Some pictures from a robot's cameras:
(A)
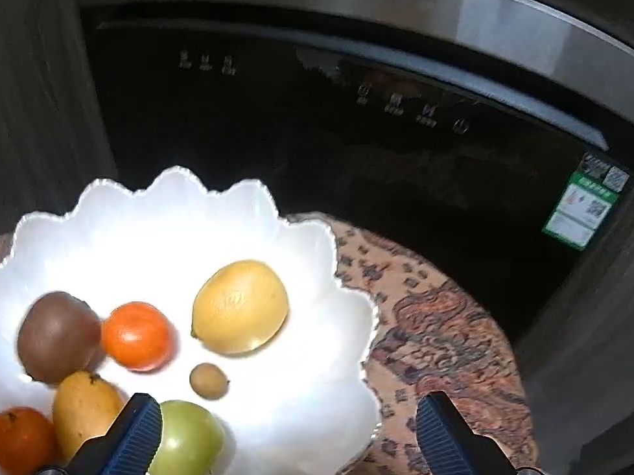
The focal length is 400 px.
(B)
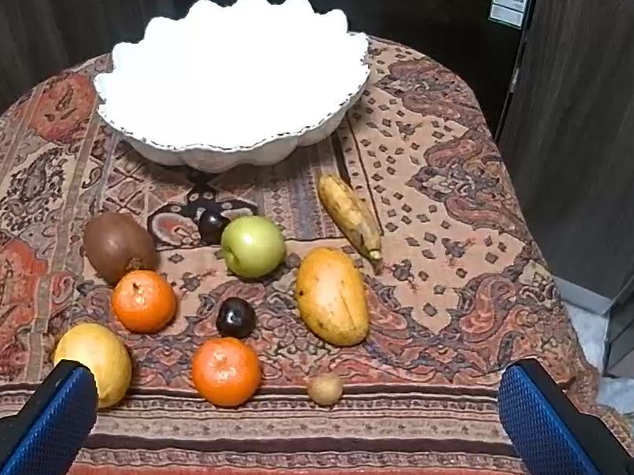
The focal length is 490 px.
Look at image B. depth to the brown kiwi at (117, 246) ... 35.8 cm
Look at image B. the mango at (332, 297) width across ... 4.9 cm
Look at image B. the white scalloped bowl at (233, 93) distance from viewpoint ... 53.5 cm
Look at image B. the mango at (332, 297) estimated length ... 7.3 cm
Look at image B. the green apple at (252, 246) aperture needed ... 4.9 cm
